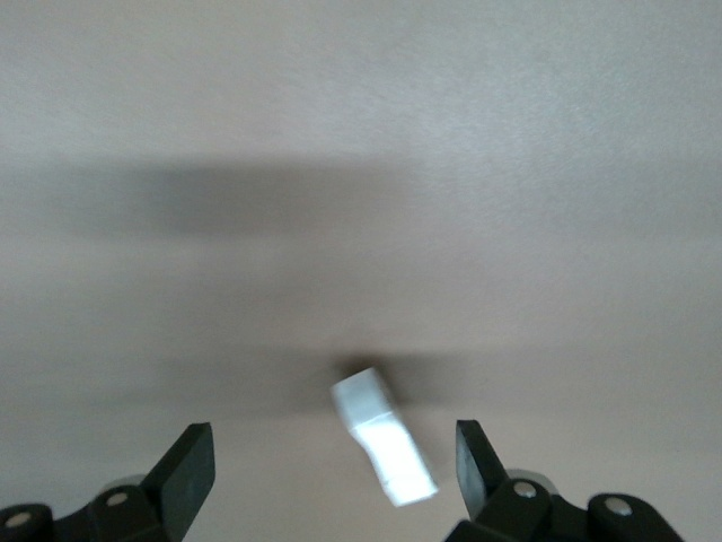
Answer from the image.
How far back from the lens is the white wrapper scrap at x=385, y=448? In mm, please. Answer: 195 mm
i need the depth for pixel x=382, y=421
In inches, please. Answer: 7.5 in
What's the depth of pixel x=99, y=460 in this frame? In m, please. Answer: 0.218 m
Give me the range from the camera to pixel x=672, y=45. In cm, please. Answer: 16.9 cm
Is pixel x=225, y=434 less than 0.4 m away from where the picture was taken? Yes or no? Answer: Yes
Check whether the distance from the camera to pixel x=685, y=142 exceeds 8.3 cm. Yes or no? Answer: Yes
